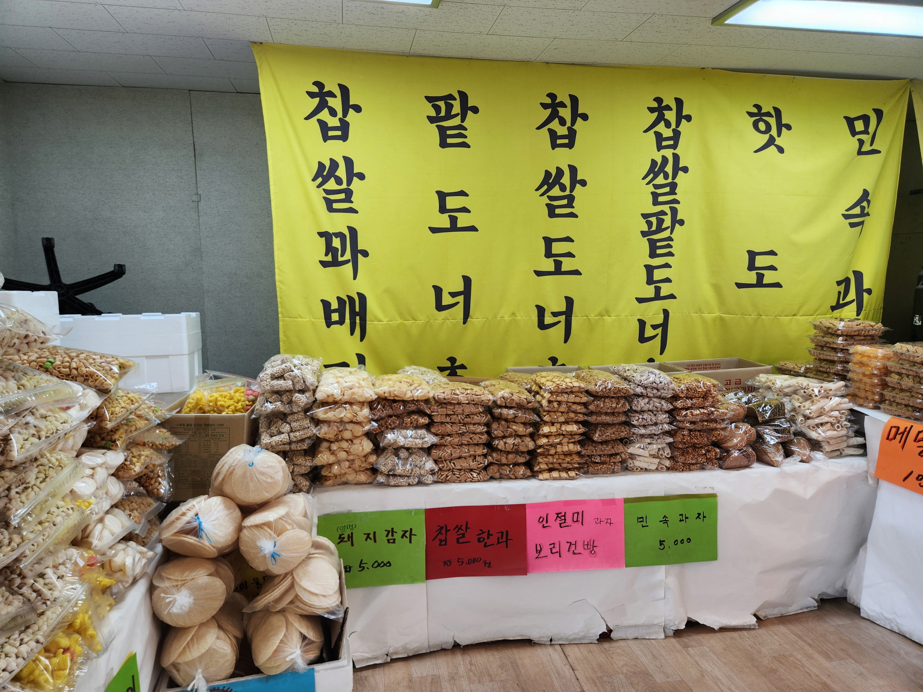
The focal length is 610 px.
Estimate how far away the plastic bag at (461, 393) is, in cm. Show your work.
Edges: (432, 392), (492, 396)
Real size ≈ 22.8 cm
Size in the image = √((492 − 432)² + (396 − 392)²) = 60 px
Distance from the camera = focal length × real size / size in the image = 610 × 22.8 / 60 = 231.8 cm
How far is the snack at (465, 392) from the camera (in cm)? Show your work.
Edges: (432, 392), (492, 396)
Real size ≈ 23.0 cm
Size in the image = √((492 − 432)² + (396 − 392)²) = 60 px
Distance from the camera = focal length × real size / size in the image = 610 × 23.0 / 60 = 233.8 cm
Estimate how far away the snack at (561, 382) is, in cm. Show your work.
Edges: (534, 382), (582, 382)
Real size ≈ 18.6 cm
Size in the image = 582 − 534 = 48 px
Distance from the camera = focal length × real size / size in the image = 610 × 18.6 / 48 = 236.4 cm
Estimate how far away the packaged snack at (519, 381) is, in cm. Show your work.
Edges: (501, 374), (537, 390)
Real size ≈ 17.0 cm
Size in the image = √((537 − 501)² + (390 − 374)²) = 39 px
Distance from the camera = focal length × real size / size in the image = 610 × 17.0 / 39 = 265.9 cm
